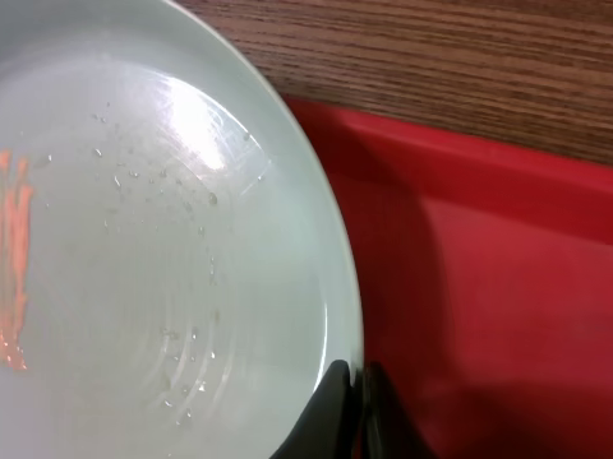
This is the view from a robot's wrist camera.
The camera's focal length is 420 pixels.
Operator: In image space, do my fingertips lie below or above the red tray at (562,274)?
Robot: below
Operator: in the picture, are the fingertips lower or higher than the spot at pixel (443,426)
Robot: higher
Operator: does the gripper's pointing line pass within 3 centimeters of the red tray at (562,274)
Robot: no
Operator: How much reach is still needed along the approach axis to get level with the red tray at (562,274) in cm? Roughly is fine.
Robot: 2 centimeters
